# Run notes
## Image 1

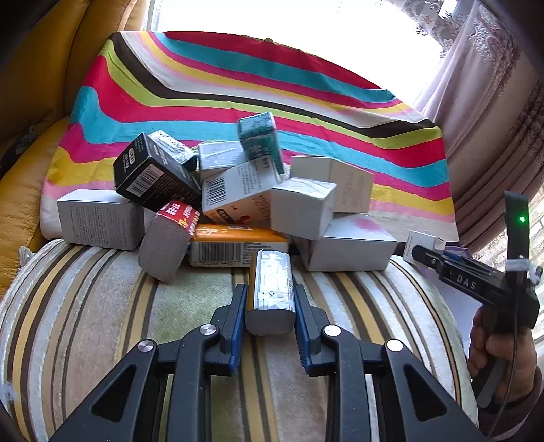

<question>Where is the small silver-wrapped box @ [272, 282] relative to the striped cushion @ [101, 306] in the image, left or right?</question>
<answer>Right</answer>
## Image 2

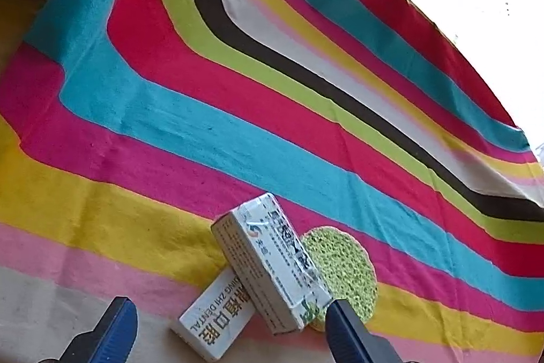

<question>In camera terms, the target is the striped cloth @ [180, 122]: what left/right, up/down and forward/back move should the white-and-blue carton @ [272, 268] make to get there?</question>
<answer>Left: 5.8 cm / up: 9.7 cm / forward: 7.3 cm</answer>
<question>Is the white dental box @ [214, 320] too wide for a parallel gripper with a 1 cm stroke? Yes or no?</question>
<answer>Yes</answer>
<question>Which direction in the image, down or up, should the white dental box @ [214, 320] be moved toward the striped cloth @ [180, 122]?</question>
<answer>Up</answer>
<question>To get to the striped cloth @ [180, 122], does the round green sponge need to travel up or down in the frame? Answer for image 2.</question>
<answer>Up</answer>
